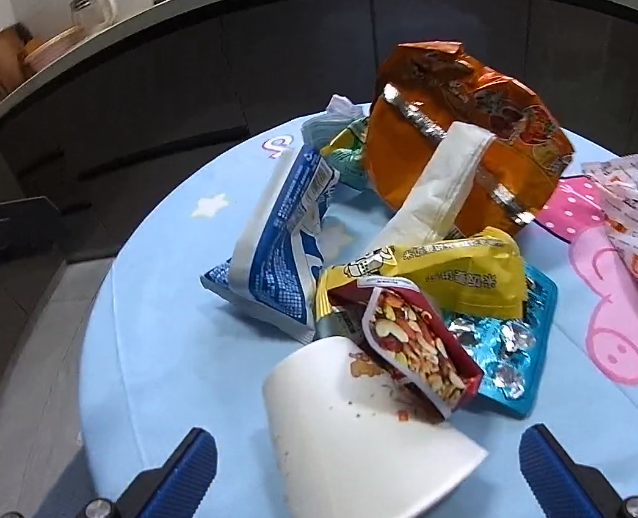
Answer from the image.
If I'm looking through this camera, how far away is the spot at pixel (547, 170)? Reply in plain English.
About 7.9 inches from the camera.
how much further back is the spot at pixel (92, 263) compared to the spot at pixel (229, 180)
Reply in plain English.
The spot at pixel (92, 263) is farther by 40.0 inches.
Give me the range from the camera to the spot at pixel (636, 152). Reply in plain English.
I'd say 28.5 inches.
